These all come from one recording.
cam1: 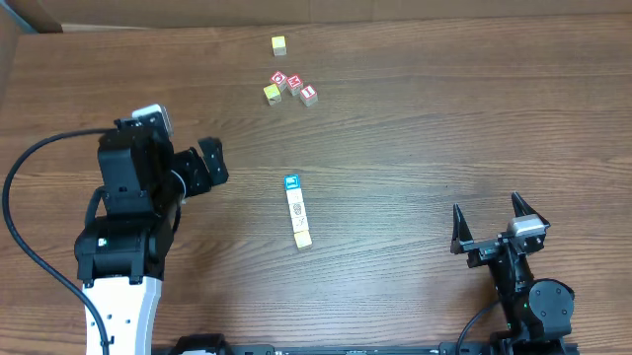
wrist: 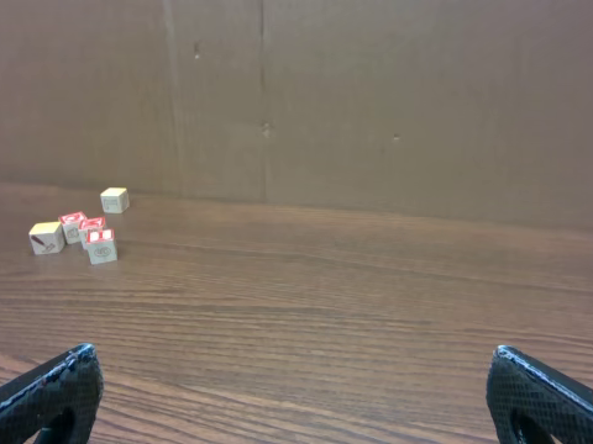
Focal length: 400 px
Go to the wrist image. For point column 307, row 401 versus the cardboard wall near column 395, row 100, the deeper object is the cardboard wall near column 395, row 100.
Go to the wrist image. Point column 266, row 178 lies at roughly 63 cm from the camera.
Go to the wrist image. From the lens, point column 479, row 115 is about 53 cm away.
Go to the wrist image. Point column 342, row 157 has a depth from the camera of 60 cm.
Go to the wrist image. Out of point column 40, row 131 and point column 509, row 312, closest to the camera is point column 509, row 312.
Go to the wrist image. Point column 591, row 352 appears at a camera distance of 35 cm.
